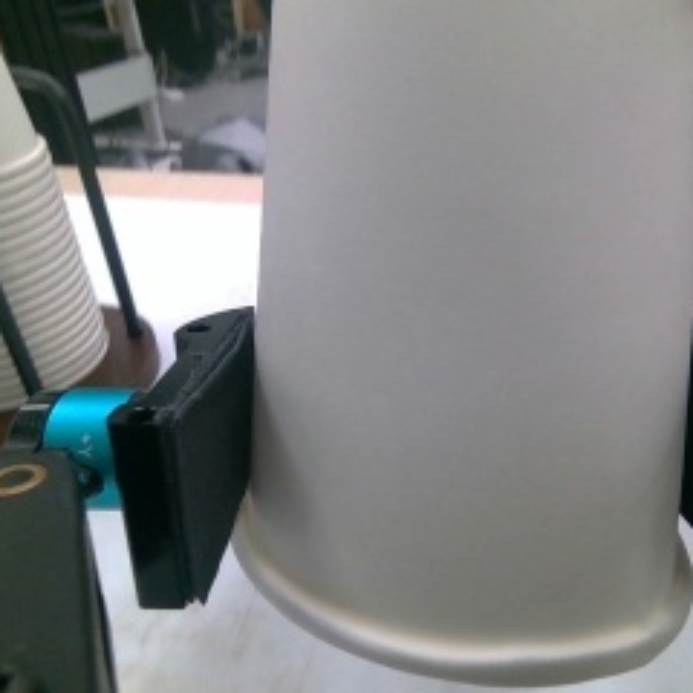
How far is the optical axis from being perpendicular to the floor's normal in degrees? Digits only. 34
